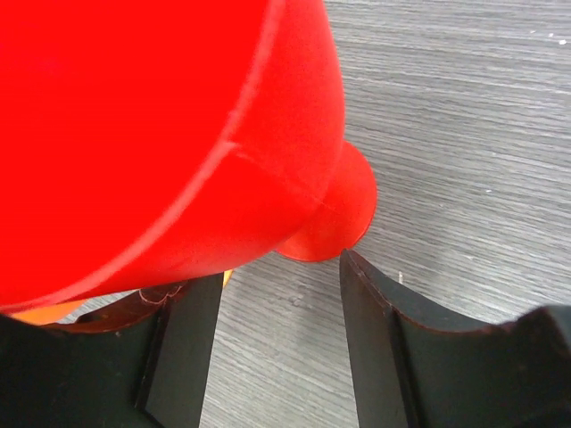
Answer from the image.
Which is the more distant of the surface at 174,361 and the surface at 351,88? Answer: The surface at 351,88.
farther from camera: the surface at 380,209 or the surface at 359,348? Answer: The surface at 380,209.
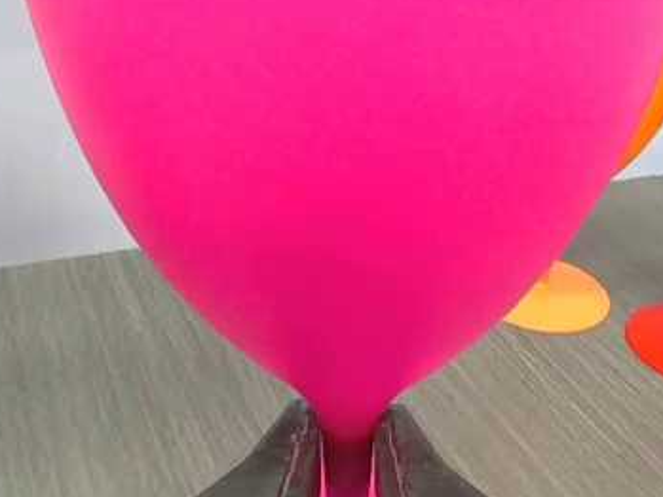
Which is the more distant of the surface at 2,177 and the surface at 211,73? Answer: The surface at 2,177.
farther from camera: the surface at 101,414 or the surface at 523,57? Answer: The surface at 101,414.
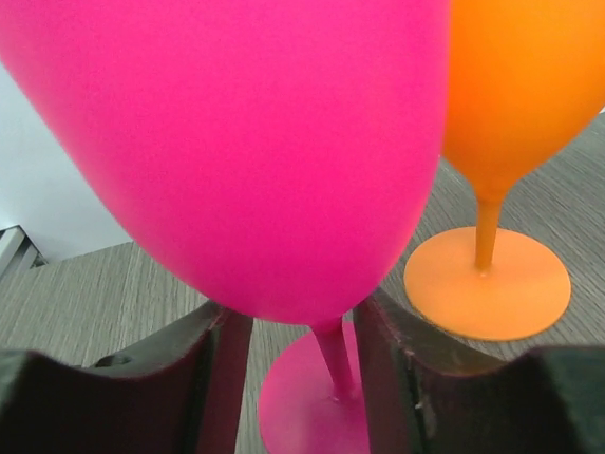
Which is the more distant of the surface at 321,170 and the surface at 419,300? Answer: The surface at 419,300.
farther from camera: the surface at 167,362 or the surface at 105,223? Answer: The surface at 105,223.
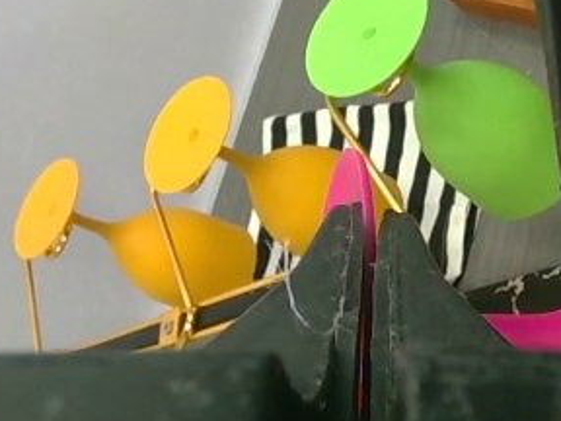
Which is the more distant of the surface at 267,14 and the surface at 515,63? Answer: The surface at 267,14.
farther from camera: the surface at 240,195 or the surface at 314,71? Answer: The surface at 240,195.
